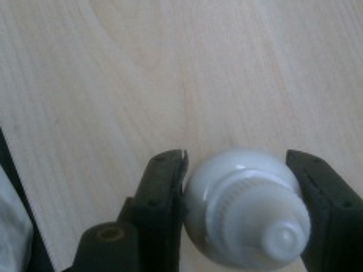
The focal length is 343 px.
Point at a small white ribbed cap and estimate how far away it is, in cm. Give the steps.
Position in the image: (247, 208)
Edge pixels: (206, 212), (310, 229)
Span in the image = sqrt((310 - 206)^2 + (229 - 212)^2) = 105 px
True span ≈ 2.3 cm
Depth = focal length * true span / span in the image = 343 * 2.3 / 105 = 7.5 cm
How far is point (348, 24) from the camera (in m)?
0.136
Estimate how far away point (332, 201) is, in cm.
7.5
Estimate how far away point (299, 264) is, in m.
0.134
